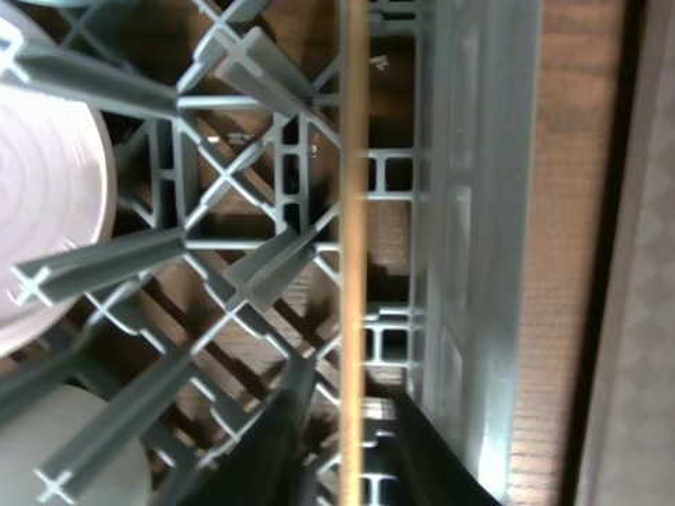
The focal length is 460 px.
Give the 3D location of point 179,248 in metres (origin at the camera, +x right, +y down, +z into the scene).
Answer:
(-0.061, -0.002, 0.177)

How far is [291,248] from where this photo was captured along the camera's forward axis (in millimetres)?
145

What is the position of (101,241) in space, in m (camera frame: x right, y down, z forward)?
(-0.075, -0.004, 0.144)

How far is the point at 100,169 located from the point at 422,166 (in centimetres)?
10.8

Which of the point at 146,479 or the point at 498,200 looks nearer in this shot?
the point at 498,200

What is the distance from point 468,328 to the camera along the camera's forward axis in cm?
9.9

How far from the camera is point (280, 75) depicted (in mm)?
118

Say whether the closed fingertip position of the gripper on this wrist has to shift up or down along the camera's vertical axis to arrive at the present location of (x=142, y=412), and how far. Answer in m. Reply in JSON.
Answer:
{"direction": "down", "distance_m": 0.020}

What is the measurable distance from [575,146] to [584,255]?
0.044 metres

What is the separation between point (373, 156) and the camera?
0.568ft

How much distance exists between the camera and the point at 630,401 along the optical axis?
0.195 meters

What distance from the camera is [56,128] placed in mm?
126

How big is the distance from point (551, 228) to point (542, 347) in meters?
0.051

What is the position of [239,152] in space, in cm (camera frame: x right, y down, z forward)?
(-3.9, -4.0, 18.0)

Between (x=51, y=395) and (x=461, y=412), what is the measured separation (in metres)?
0.160

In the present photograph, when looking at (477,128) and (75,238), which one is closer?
(477,128)

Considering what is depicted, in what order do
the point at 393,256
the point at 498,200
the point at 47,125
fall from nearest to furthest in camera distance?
the point at 498,200
the point at 47,125
the point at 393,256

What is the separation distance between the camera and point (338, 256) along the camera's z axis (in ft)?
0.590

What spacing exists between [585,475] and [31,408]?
0.756 feet

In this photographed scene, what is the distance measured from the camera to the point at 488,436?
97mm

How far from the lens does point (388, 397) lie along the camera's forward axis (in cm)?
19.6

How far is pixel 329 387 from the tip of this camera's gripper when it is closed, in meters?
0.103

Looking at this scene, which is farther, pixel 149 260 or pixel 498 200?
pixel 149 260

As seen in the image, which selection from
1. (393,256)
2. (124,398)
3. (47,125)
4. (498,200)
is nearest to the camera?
(498,200)

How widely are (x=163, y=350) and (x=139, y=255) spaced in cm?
5.8

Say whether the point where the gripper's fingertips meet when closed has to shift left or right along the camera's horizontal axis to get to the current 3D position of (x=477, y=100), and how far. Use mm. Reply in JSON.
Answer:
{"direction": "right", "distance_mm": 30}

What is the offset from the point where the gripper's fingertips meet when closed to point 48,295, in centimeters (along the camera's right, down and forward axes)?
(-6.8, -2.4, 1.2)
